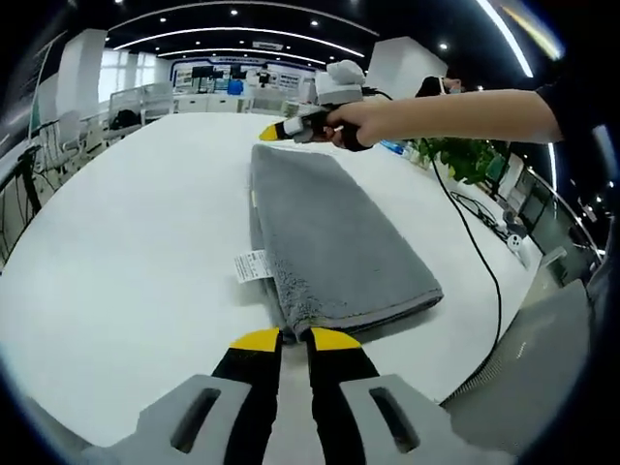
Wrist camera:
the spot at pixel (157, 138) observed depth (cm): 43.3
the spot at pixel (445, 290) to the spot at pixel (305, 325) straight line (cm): 20.9
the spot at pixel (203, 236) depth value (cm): 19.8
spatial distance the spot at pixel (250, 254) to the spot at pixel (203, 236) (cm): 7.0
